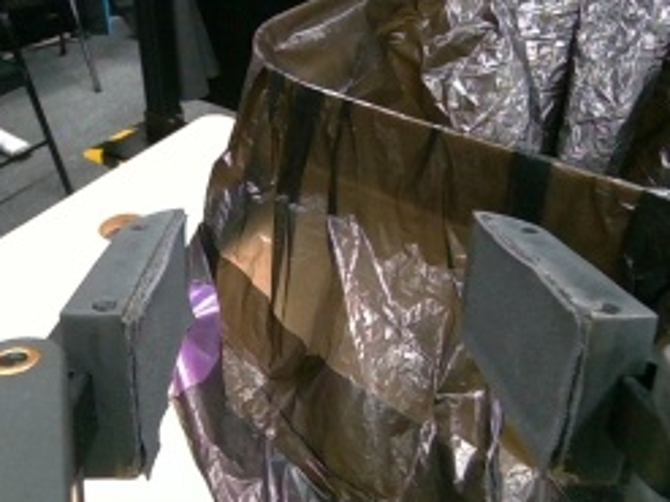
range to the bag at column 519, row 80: 23.2 cm
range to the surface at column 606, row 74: 23.2 cm
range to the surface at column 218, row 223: 16.4 cm
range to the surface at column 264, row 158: 15.1 cm
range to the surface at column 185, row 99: 177.6 cm
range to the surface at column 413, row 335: 13.4 cm
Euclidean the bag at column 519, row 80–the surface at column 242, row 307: 14.5 cm
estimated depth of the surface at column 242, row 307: 16.1 cm
